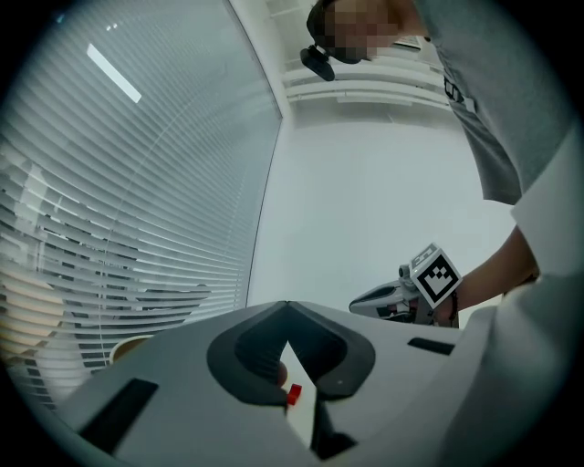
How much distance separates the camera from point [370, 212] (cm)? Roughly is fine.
81 cm.
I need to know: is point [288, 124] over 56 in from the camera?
No.
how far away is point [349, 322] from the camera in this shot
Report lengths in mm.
69 mm.
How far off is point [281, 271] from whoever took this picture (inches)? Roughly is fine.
32 in.
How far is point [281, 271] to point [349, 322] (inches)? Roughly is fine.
30 in.
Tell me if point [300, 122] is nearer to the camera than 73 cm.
No.
